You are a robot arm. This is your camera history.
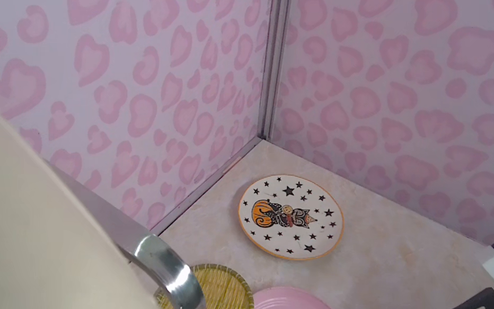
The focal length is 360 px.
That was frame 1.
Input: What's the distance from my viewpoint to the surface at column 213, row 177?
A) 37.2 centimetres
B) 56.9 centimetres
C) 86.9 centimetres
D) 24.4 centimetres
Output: C
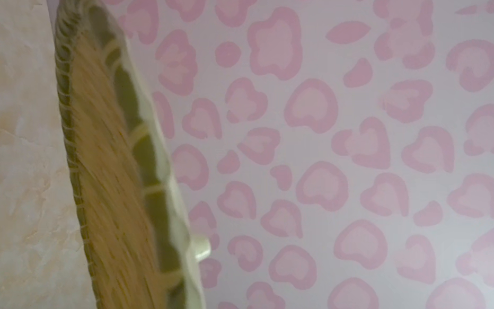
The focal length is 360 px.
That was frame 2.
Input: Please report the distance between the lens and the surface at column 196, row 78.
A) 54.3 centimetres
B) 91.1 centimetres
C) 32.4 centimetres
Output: A
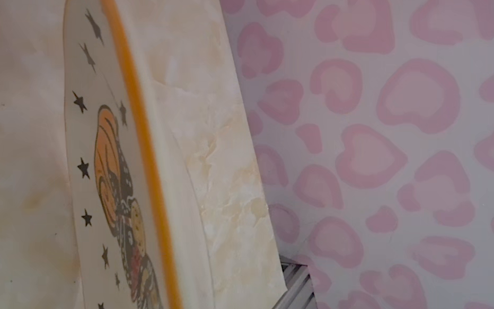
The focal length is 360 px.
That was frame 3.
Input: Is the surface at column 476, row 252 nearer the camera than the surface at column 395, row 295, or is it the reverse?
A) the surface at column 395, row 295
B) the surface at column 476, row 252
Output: B
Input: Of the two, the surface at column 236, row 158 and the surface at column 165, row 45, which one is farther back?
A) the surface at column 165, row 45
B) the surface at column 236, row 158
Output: B
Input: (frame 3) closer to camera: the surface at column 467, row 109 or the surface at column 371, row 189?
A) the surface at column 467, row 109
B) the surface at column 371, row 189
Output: A
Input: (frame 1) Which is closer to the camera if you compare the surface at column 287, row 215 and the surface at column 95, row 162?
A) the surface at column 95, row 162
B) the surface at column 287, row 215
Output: A
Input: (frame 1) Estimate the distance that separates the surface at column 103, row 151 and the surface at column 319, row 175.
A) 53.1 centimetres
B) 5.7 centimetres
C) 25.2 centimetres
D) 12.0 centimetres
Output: A
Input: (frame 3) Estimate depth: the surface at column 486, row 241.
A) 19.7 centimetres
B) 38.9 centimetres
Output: B
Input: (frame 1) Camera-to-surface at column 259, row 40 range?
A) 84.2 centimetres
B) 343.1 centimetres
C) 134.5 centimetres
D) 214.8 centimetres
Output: A
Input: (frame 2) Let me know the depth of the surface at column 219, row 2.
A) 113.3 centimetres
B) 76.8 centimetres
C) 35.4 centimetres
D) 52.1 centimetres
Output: D
